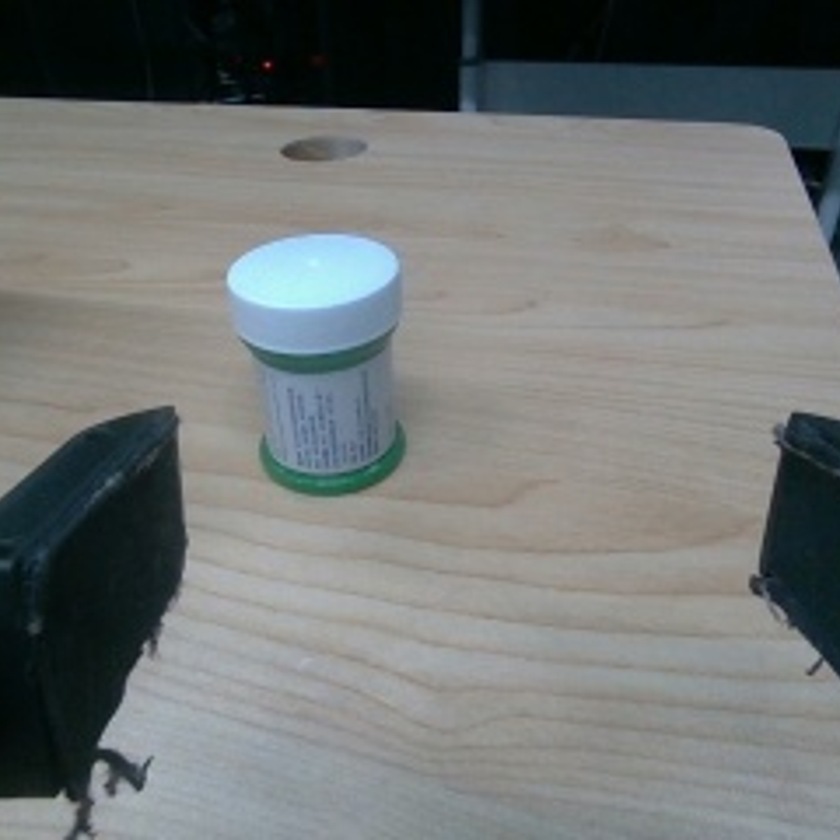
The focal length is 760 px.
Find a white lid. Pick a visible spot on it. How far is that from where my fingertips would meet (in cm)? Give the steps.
Where the fingertips would meet: pixel (457, 478), depth ≈ 11.2 cm
White lid: pixel (313, 285), depth ≈ 16.8 cm
Forward = object depth - fingertip depth = 16.8 - 11.2 = 5.6 cm
Right of the fingertips ≈ -2.7 cm
Down from the fingertips ≈ -3.8 cm
Total distance = √(forward² + right² + down²) = √(5.6² + (-2.7)² + (-3.8)²) = 7.3 cm
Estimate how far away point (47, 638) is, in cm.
6.5
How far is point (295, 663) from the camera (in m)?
0.152
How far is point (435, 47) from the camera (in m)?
1.711
